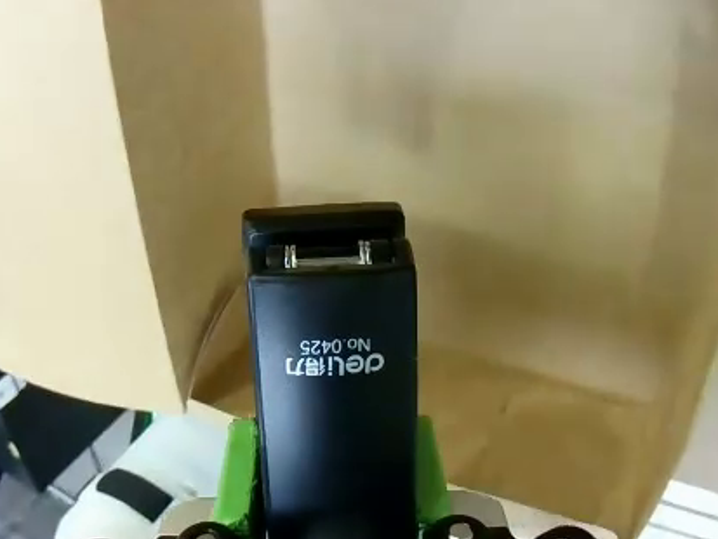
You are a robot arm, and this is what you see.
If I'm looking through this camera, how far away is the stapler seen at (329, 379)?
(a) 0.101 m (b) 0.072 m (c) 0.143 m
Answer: (a)
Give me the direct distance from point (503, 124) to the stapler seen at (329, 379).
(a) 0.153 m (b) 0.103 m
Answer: (a)
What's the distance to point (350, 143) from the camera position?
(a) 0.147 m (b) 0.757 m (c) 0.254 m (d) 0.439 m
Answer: (c)
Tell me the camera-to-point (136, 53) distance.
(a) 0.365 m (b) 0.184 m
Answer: (b)
